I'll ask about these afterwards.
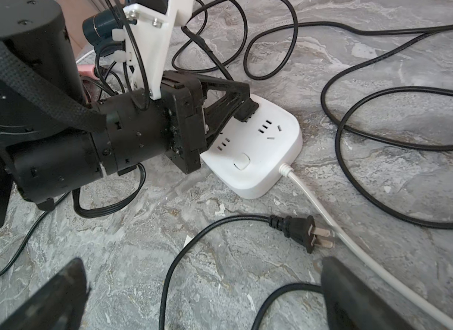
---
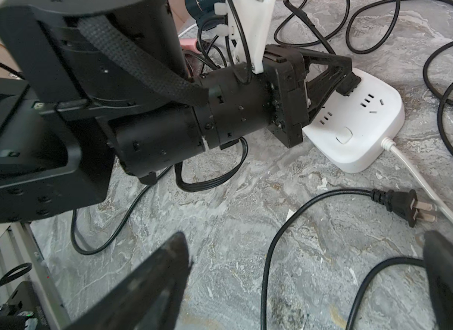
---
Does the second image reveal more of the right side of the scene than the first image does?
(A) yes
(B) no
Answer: (B) no
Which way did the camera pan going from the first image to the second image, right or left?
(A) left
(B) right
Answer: (A) left
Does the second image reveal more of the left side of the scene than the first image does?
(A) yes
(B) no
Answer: (A) yes
